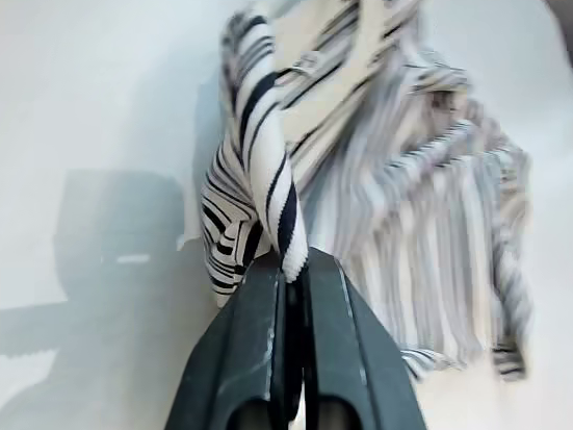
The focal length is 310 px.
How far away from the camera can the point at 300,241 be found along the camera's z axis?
0.08 m

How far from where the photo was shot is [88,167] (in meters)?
0.14

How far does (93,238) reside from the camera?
0.13m

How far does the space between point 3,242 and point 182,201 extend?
2.59 inches

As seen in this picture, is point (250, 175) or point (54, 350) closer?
point (250, 175)

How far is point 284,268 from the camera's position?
0.247ft

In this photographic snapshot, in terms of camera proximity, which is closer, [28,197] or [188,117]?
[28,197]

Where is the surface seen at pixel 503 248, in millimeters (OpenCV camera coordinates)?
(173, 26, 244)

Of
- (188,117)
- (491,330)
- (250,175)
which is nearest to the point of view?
(250,175)

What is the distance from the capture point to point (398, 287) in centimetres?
19.0

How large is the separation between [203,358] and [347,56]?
0.16 m

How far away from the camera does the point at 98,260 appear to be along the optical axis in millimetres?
129

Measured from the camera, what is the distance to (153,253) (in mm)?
139

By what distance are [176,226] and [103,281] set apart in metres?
0.04

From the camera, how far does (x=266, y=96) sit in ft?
0.28

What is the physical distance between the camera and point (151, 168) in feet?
0.50

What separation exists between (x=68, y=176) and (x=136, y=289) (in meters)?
0.05

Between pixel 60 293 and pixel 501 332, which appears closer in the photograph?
pixel 60 293

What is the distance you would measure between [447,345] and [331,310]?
0.18 meters

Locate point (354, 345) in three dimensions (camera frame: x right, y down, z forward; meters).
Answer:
(0.013, 0.025, 0.058)

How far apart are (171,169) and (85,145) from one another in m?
0.04

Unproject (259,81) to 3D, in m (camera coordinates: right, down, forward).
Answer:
(-0.007, -0.034, 0.084)

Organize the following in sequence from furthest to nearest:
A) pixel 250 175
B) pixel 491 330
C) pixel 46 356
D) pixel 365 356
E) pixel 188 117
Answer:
pixel 491 330 → pixel 188 117 → pixel 46 356 → pixel 250 175 → pixel 365 356
